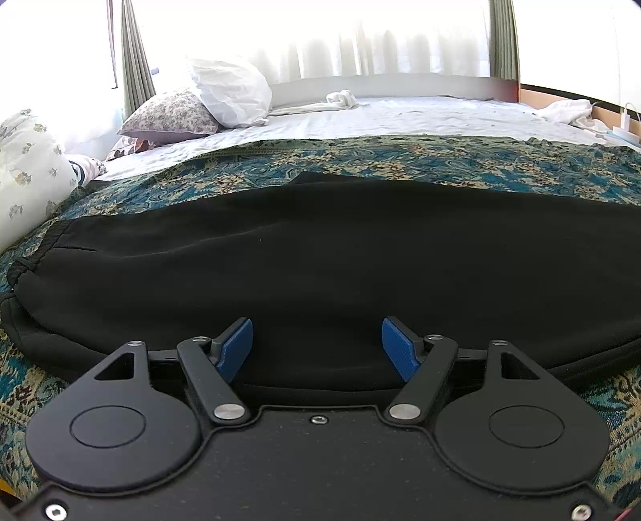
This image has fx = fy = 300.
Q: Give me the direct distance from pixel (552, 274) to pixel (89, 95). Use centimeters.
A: About 190.2 cm
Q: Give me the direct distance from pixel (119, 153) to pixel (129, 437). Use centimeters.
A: About 156.9 cm
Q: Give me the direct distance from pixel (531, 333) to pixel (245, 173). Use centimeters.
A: About 42.8 cm
